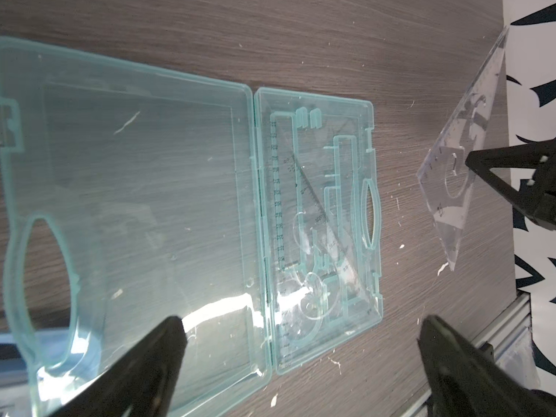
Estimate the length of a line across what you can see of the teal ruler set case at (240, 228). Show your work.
True size ≈ 33.3 cm
Opposite edges: (9, 228), (380, 228)
Apparent size = 380 − 9 = 371 px
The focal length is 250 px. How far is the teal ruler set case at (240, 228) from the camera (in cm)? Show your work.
Depth = focal length × true size / apparent size = 250 × 33.3 / 371 = 22.4 cm
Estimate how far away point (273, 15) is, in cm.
24.2
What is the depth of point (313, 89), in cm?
26.8
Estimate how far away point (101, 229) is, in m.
0.17
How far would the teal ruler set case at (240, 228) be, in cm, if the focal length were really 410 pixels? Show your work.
Depth = focal length × true size / apparent size = 410 × 33.3 / 371 = 36.8 cm
